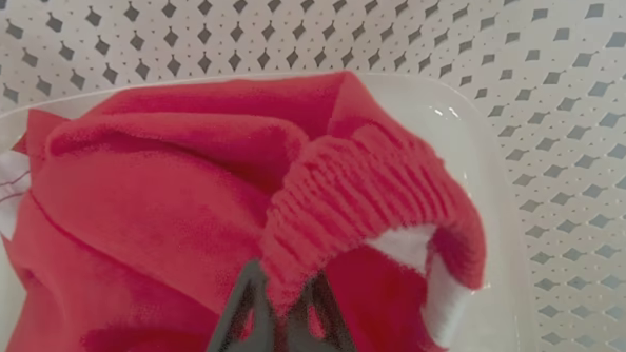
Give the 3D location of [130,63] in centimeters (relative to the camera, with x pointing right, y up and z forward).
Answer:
(-7.2, 4.4, 20.5)

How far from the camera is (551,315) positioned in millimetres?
214

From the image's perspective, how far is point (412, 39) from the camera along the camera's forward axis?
20.2cm

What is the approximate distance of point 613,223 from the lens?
7.53 inches

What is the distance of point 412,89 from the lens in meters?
0.230

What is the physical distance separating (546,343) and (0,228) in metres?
0.231

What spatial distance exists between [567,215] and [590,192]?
0.014 m

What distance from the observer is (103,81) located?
211 millimetres

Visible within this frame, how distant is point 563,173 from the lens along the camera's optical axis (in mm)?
207

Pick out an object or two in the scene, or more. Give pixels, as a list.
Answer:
- red elastic waistband (363, 183)
- fabric (282, 294)

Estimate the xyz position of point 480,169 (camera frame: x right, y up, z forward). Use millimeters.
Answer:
(78, 3, 242)

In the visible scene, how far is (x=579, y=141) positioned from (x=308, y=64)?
111mm

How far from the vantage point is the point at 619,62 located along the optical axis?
176 mm

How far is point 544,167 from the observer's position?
213 millimetres

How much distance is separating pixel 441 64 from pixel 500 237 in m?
0.083
